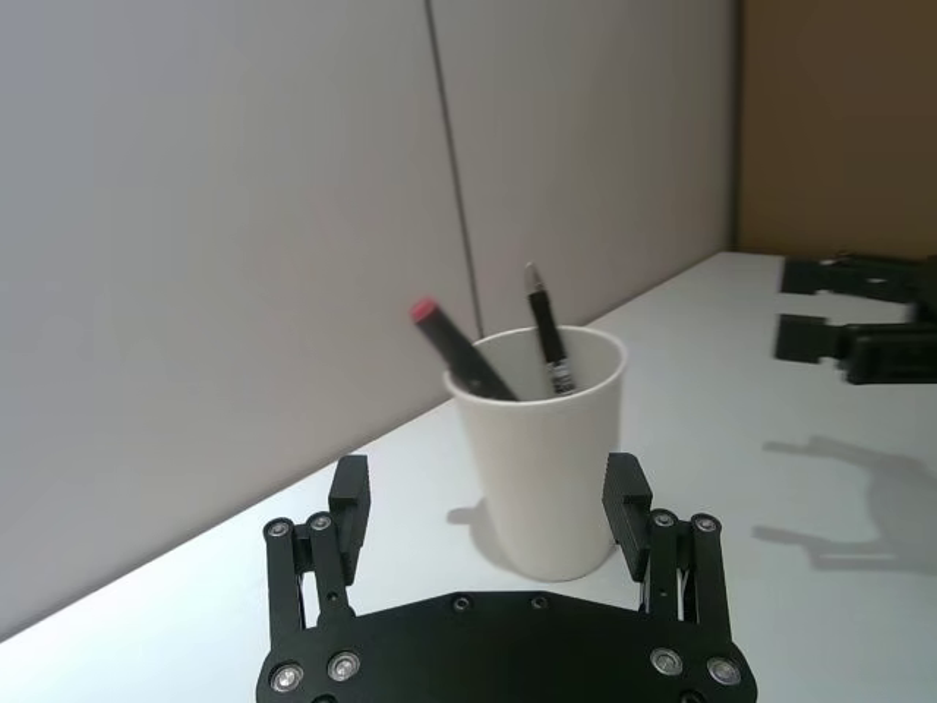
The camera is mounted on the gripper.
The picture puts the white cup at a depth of 10.0 inches.
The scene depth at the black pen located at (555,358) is 12.0 inches.
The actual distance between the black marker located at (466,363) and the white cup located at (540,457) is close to 2.4 inches.
